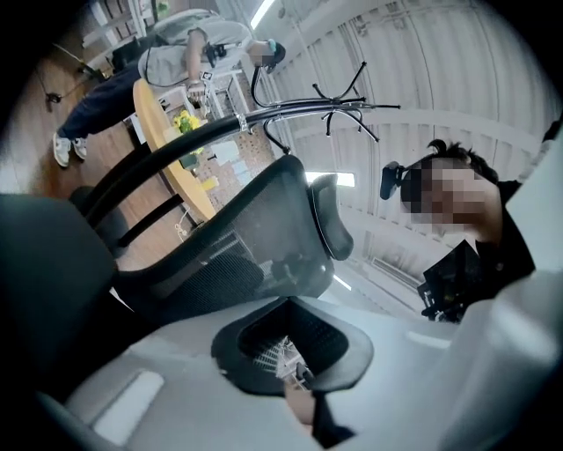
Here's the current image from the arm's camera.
**How far is the spot at pixel x=325, y=192 from me, looking through this camera? (in m)**
Roughly 0.40 m.

**How far is the spot at pixel x=297, y=154 from me, looking through this camera? (in m)**
Roughly 2.60 m.

**How far is the spot at pixel x=175, y=241 from me, looking through this camera? (in m)**
Roughly 1.36 m.

**How far is the spot at pixel x=374, y=231 from me, looking through this camera? (in m)**
Roughly 2.00 m.

**How far is the spot at pixel x=349, y=203 from me, looking through this camera? (in m)**
Roughly 2.47 m.

